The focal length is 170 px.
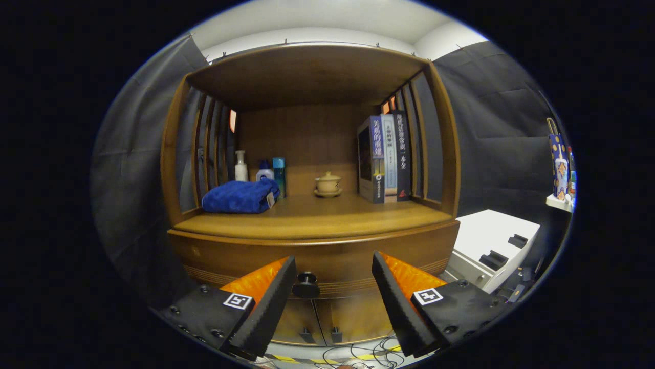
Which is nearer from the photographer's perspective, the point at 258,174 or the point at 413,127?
the point at 413,127

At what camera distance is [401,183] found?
1.319ft

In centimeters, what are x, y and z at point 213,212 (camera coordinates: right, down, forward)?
(-29.2, 6.1, 33.5)

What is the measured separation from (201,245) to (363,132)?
508 millimetres

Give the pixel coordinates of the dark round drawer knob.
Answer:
[306,284]

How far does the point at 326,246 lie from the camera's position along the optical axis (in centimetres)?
22.5

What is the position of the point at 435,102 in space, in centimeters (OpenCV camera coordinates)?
(21.2, -21.0, 24.9)

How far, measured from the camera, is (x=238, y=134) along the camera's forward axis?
53.4 centimetres

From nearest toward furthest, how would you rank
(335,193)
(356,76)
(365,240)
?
(365,240) → (356,76) → (335,193)

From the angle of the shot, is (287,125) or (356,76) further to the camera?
(287,125)

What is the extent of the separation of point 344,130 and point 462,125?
110.1 centimetres

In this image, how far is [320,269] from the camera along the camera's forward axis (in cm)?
23.0

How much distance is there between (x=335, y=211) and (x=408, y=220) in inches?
6.07

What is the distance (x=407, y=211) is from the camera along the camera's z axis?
0.32 m

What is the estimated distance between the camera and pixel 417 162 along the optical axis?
37.8 centimetres

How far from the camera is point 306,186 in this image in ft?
1.93

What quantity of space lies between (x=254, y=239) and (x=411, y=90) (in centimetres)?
52.9

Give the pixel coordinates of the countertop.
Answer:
[312,220]

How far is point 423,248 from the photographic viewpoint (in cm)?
23.9
